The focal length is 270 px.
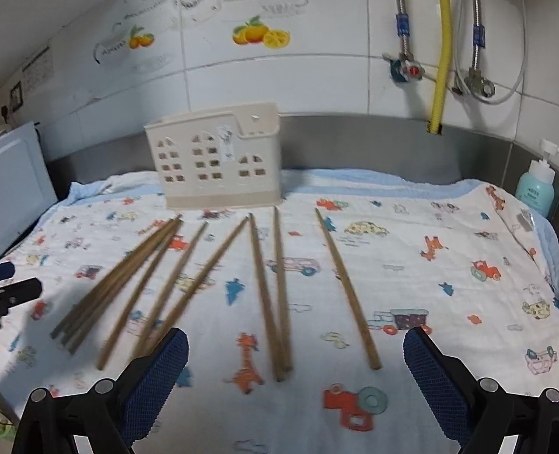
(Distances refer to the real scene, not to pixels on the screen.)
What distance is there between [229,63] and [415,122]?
0.343 m

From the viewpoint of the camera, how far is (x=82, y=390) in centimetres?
15.5

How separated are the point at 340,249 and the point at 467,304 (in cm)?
15.1

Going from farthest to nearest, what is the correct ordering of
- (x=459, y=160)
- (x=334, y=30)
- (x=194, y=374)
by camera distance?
(x=459, y=160) > (x=334, y=30) > (x=194, y=374)

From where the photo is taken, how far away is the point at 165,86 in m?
0.450

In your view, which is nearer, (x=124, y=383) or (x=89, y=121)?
(x=124, y=383)

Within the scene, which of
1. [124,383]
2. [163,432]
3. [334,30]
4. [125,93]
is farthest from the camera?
[125,93]

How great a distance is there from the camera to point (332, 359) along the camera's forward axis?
182mm

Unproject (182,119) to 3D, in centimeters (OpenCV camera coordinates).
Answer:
(-13.2, -14.7, 32.8)

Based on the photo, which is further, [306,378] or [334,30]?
[334,30]

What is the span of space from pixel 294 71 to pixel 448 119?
0.290m

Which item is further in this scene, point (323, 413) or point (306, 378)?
point (306, 378)

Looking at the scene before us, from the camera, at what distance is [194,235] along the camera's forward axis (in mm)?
344

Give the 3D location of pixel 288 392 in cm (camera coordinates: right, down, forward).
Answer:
(0.5, 11.5, 16.2)

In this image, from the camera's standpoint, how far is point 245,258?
292mm

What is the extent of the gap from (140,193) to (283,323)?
1.383 feet

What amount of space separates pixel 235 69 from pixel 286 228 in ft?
1.026

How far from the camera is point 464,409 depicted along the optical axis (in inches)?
1.90

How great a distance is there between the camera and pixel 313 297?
23.9 cm

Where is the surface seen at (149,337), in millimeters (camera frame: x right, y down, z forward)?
(-118, 96, 206)

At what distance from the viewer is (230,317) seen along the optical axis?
0.739ft

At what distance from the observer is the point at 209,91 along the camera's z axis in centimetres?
45.1

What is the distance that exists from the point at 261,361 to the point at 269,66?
447mm
